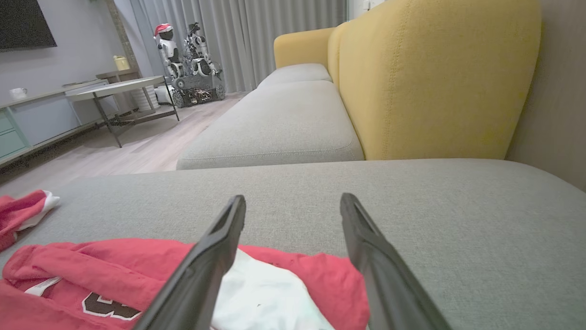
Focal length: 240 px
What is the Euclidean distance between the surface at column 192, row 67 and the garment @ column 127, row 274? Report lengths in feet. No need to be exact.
The distance is about 12 ft.
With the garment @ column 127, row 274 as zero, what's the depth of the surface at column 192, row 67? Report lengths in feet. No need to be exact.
Roughly 10 ft farther from the camera.
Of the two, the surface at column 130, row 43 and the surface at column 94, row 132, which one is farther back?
The surface at column 130, row 43 is further away.
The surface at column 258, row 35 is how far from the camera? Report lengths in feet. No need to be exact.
It's 12 ft away.
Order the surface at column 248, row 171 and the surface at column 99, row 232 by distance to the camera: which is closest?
That's the surface at column 99, row 232.
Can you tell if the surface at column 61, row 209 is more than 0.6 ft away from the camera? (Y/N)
Y
